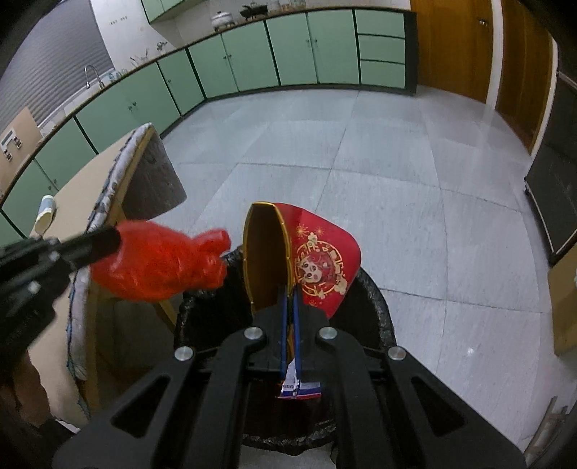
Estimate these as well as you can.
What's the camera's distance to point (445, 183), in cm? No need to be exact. Depth: 75 centimetres.
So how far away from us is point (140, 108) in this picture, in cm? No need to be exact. Roughly 132 centimetres.
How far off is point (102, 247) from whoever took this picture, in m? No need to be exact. Point (102, 247) sits about 0.09 metres away.
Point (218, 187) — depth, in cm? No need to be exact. Maybe 99 centimetres.
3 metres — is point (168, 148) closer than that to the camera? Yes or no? Yes
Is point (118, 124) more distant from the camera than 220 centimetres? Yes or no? No
